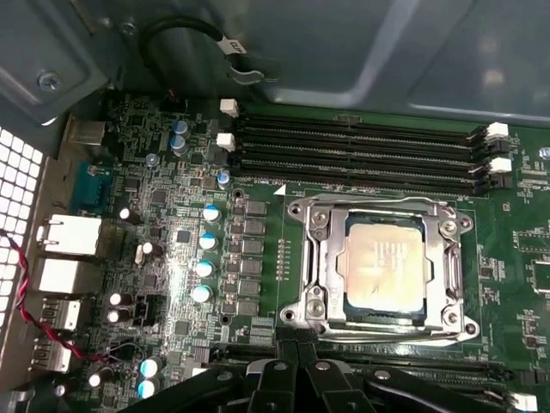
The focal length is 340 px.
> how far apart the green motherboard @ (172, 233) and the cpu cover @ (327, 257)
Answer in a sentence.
From the green motherboard @ (172, 233) to the cpu cover @ (327, 257) it is 8.3 centimeters.
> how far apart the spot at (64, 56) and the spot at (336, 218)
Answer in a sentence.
From the spot at (64, 56) to the spot at (336, 218) it is 13.7 centimeters.
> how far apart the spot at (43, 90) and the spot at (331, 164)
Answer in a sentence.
From the spot at (43, 90) to the spot at (331, 164) it is 13.6 centimeters.
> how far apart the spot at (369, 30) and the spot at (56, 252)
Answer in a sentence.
From the spot at (369, 30) to the spot at (56, 252) it is 17.0 centimeters.
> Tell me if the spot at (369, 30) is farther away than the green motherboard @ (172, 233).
Nope.
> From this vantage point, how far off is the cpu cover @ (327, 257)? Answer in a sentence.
Relative to the camera, the cpu cover @ (327, 257) sits at a depth of 17.4 centimeters.
